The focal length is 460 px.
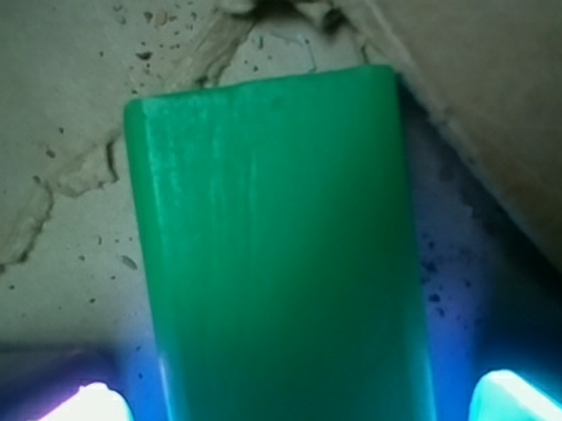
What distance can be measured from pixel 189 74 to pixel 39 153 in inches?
0.96

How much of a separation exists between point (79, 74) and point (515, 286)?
6.7cm

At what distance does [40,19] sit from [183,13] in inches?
0.82

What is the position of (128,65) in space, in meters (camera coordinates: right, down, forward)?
(-0.021, -0.020, 0.063)

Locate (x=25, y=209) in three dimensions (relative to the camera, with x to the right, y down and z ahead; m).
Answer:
(-0.037, 0.000, 0.065)

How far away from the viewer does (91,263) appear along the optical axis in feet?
0.21

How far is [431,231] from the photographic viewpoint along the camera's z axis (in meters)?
0.06

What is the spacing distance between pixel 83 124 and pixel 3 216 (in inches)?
0.72

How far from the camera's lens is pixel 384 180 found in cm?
5.1

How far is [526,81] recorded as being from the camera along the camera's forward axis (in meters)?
0.06

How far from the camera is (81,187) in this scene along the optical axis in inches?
2.53

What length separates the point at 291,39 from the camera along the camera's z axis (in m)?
0.06

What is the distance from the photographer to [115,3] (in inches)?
2.44

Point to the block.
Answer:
[287,325]

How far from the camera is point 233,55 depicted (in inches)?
2.45
